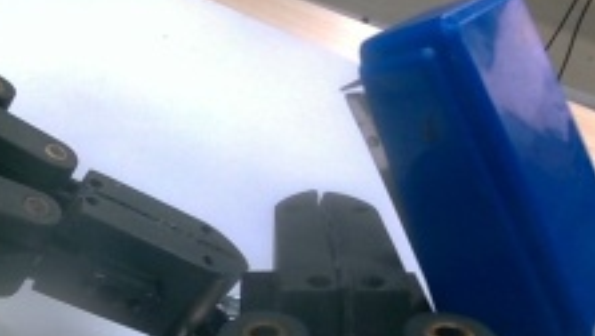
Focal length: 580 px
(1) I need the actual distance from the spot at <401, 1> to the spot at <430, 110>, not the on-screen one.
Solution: 141.4 centimeters.
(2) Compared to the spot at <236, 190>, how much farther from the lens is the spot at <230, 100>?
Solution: 5.4 centimeters.
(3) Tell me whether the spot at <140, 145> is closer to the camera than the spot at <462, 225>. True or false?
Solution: False.
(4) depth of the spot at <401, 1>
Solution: 141.3 centimeters.
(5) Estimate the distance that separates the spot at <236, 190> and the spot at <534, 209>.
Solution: 16.2 centimeters.
